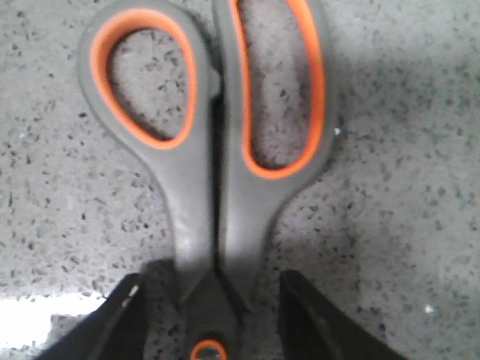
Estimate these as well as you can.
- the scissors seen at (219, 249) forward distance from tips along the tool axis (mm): 7
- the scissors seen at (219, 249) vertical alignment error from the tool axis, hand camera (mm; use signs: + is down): -13
